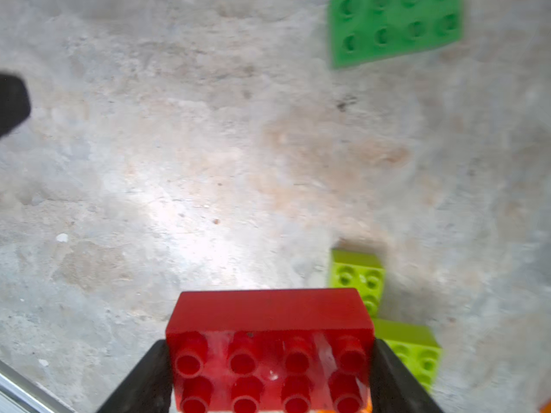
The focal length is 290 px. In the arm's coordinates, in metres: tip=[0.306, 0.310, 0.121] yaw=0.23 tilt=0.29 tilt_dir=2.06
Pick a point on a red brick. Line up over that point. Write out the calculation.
Red brick: at (268, 316)
Going straight down, the gripper lands at: (266, 351)
Offset right in the picture: about 0.000 m
Offset up in the picture: about 0.014 m
Picture right, in the arm's axes = (cos(yaw), sin(yaw)) = (cos(0.23), sin(0.23)) = (0.974, 0.228)
Picture up, in the arm's axes = (-sin(yaw), cos(yaw)) = (-0.228, 0.974)
Move = offset right * picture right + offset up * picture up = 0.000 * (0.974, 0.228) + 0.014 * (-0.228, 0.974) = (-0.003, 0.014) m
Target = tip + move = (0.306, 0.310) + (-0.003, 0.014) = (0.303, 0.324) m
Length of the move = sqrt((-0.003)^2 + 0.014^2) = 0.014 m
Lined up before moving (within 0.02 m)? 0.014 < 0.02, so yes
